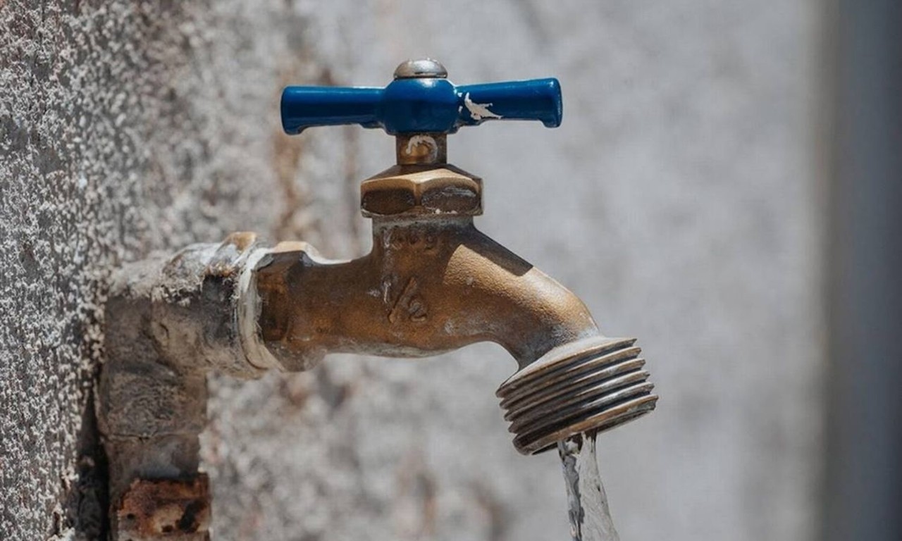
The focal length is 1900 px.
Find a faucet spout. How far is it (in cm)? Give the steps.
Location: (454, 315)
Endpoints: (259, 263), (651, 385)
Span in the image = √((651 − 259)² + (385 − 263)²) = 411 px
Real span ≈ 7.6 cm
Depth = focal length × real span / span in the image = 1900 × 7.6 / 411 = 35.1 cm
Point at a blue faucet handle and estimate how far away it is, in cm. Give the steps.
Location: (419, 103)
Endpoints: (282, 106), (560, 98)
Span in the image = √((560 − 282)² + (106 − 98)²) = 278 px
Real span ≈ 5.1 cm
Depth = focal length × real span / span in the image = 1900 × 5.1 / 278 = 34.9 cm
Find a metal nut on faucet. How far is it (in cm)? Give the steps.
Location: (421, 192)
Endpoints: (360, 194), (482, 191)
Span in the image = √((482 − 360)² + (194 − 191)²) = 122 px
Real span ≈ 2.2 cm
Depth = focal length × real span / span in the image = 1900 × 2.2 / 122 = 34.3 cm
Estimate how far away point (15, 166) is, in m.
0.346
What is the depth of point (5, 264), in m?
0.343
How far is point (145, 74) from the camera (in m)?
0.405
